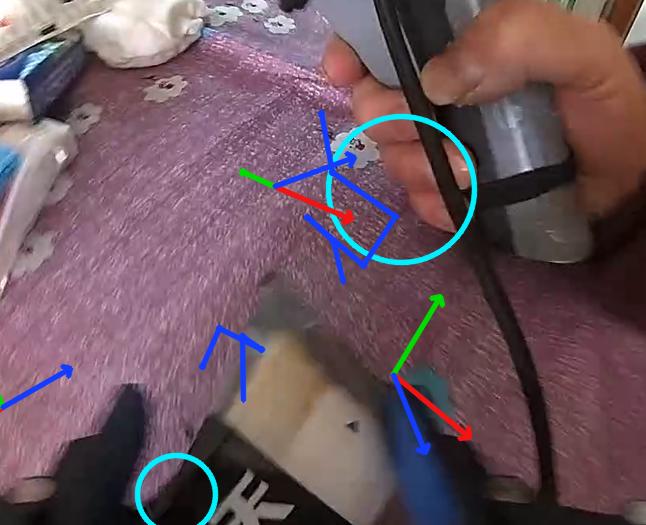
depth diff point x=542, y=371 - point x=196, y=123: -0.045 m.
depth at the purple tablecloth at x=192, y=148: 0.197 m.
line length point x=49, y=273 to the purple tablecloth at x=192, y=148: 0.080 m.
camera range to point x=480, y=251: 0.141 m.
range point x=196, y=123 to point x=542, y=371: 0.177 m.
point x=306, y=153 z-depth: 0.202 m.
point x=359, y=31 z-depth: 0.135 m.
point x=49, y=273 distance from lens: 0.158 m.
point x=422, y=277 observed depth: 0.175 m.
